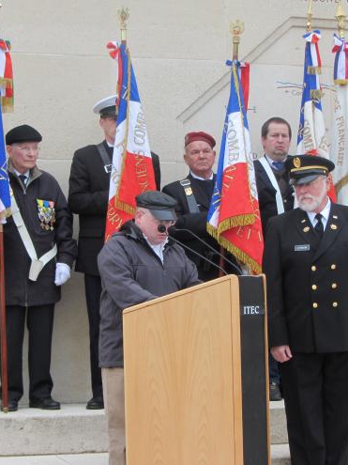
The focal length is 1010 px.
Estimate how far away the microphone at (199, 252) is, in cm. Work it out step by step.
Opposite edges: (181, 216), (226, 275)
Actual size across the line of sight ≈ 36.6 cm
Size in the image = √((226 - 181)² + (275 - 216)²) = 74 px
Depth = focal length · actual size / size in the image = 1010 · 36.6 / 74 = 499.5 cm
